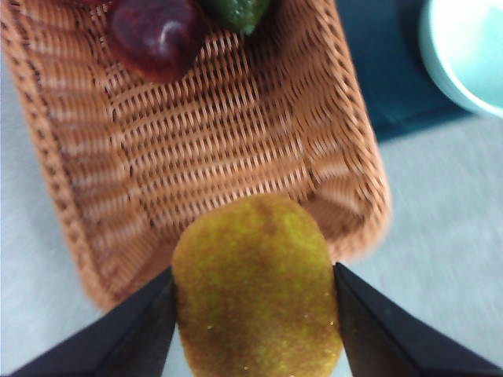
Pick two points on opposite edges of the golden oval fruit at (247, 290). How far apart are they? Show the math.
Actual span: about 4.8 cm
Edges: (177, 298), (333, 281)
Apparent span = sqrt((333 - 177)^2 + (298 - 281)^2) = 157 px
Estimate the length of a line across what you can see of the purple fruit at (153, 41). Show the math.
Actual span: about 5.7 cm
Edges: (110, 41), (203, 41)
Apparent span = 203 - 110 = 93 px
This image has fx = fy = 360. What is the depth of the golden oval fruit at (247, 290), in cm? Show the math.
Distance from the camera = focal length * actual span / apparent span = 360 * 4.8 / 157 = 11.0 cm
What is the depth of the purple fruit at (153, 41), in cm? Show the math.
Distance from the camera = focal length * actual span / apparent span = 360 * 5.7 / 93 = 22.1 cm
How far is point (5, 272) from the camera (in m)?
0.283
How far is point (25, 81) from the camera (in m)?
0.214
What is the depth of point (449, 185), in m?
0.285
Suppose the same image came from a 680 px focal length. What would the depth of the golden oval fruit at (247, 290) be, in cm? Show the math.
Distance from the camera = focal length * actual span / apparent span = 680 * 4.8 / 157 = 20.8 cm
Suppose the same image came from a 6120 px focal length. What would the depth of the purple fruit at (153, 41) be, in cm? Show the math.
Distance from the camera = focal length * actual span / apparent span = 6120 * 5.7 / 93 = 375.1 cm
